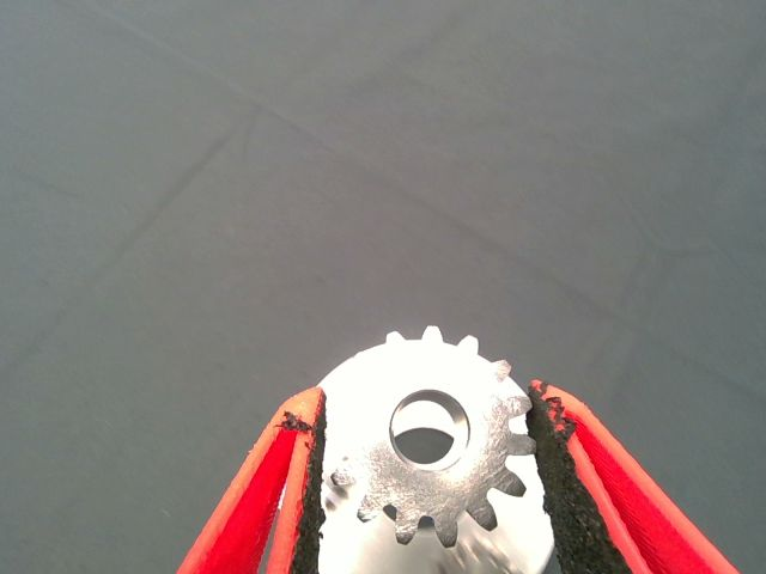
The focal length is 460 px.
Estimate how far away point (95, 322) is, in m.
0.26
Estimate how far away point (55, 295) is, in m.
0.27
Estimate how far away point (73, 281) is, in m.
0.27
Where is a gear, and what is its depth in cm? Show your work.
Pixel: (443, 373)
Edge pixels: (404, 543), (478, 357)
Apparent size = √((478 - 404)² + (543 - 357)²) = 200 px
True size ≈ 3.9 cm
Depth = focal length × true size / apparent size = 460 × 3.9 / 200 = 9.0 cm
